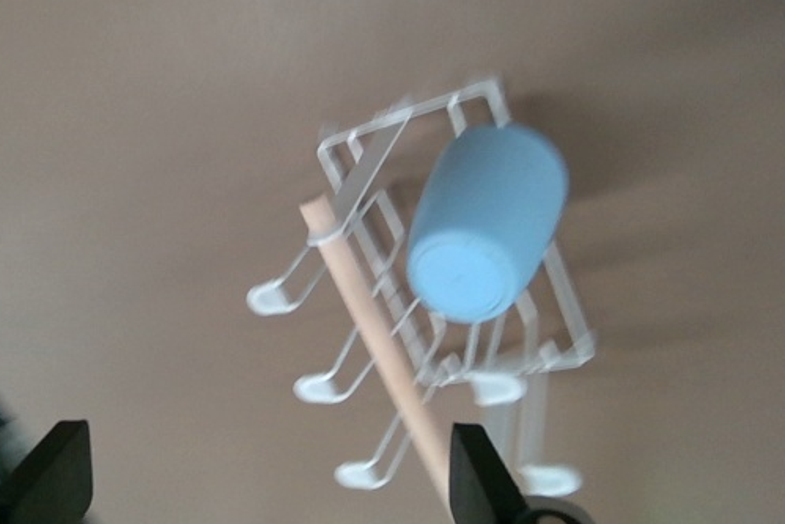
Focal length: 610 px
How much lateral travel brings the tool tip in line with the wooden rod, in centimeters? 5.3 cm right
